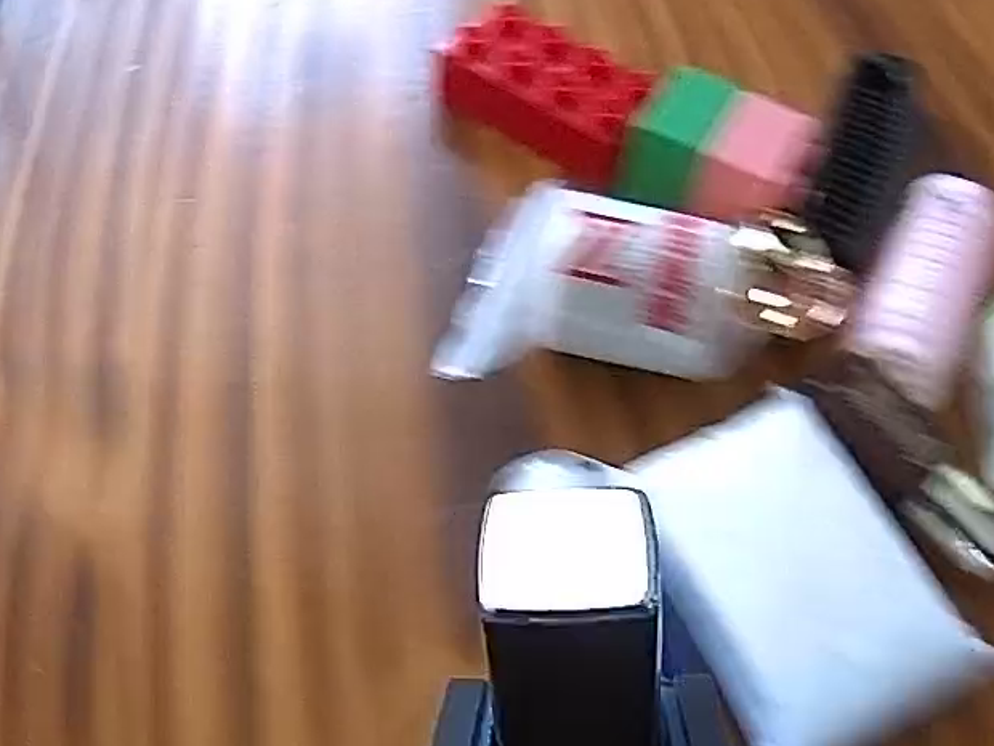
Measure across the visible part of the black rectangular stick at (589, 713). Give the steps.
Actual size: about 1.7 cm
Endpoints: (497, 713), (659, 713)
Apparent size = 659 - 497 = 162 px
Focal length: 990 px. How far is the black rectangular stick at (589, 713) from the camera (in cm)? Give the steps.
Depth = focal length * actual size / apparent size = 990 * 1.7 / 162 = 10.4 cm
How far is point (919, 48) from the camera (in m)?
0.328
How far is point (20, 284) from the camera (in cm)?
23.1
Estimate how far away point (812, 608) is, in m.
0.193
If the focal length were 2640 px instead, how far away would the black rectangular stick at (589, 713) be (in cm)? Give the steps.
Depth = focal length * actual size / apparent size = 2640 * 1.7 / 162 = 27.7 cm
